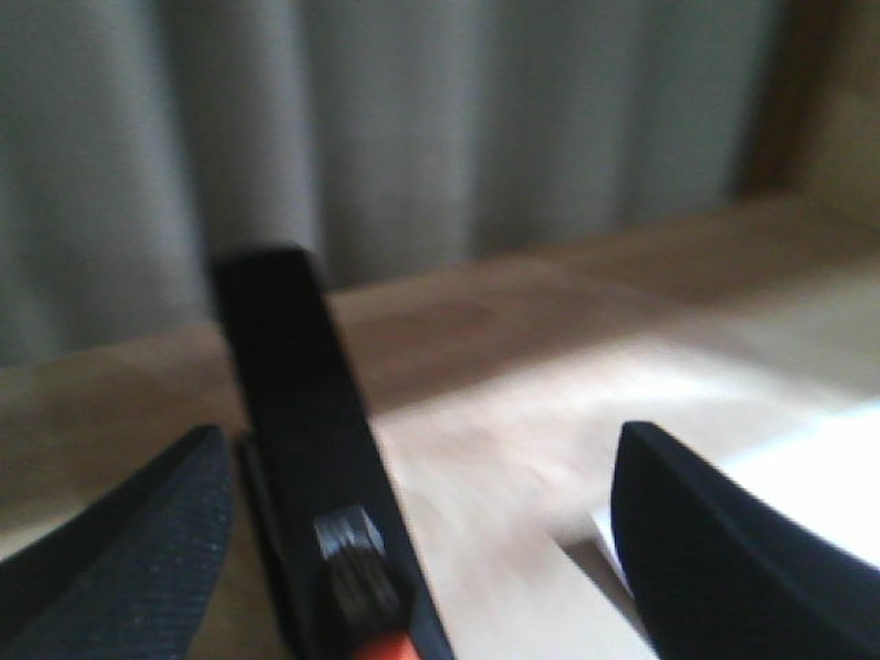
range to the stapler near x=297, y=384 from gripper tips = 4 inches
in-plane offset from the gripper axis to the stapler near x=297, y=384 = left 1 inch / down 1 inch
